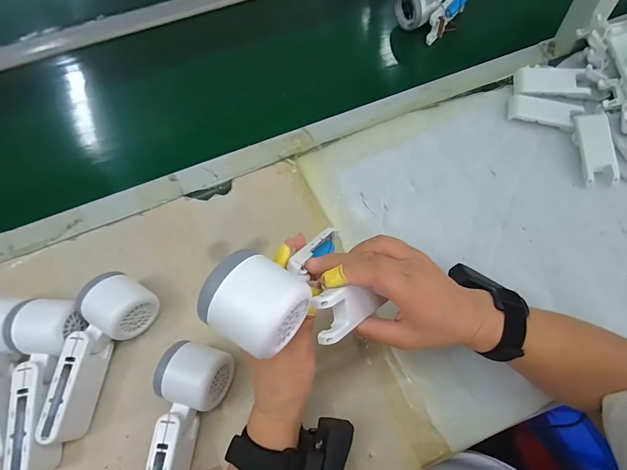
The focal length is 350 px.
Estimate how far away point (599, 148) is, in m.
0.440
